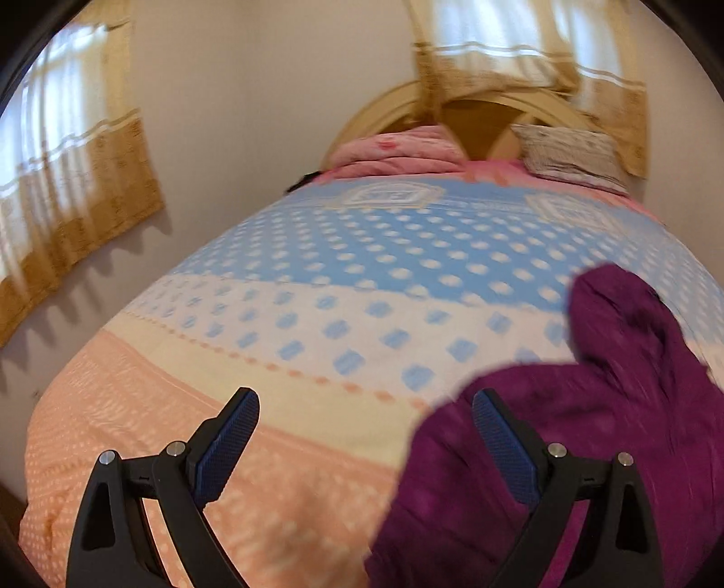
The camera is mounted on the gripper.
The surface at column 500, row 290 is how far from the camera (centimeters)?
Answer: Its depth is about 35.6cm.
Distance, the surface at column 500, row 290 to the surface at column 445, row 177 (centimeters)?
Answer: Roughly 79.1cm.
From the camera's point of view, is the surface at column 236, row 117 more than 59cm away? True or false?
Answer: True
Between the surface at column 448, row 133 and the surface at column 152, row 352, which is at greater depth?
Answer: The surface at column 448, row 133 is the more distant one.
how far the surface at column 152, row 352 from the surface at column 322, row 111
I need it in centimeters.
Answer: 179.7cm or so.
When you look at this photo, can you tell me which of the two, the surface at column 322, row 111 or the surface at column 445, row 177, is positioned farther away from the camera that took it?
Answer: That would be the surface at column 322, row 111.
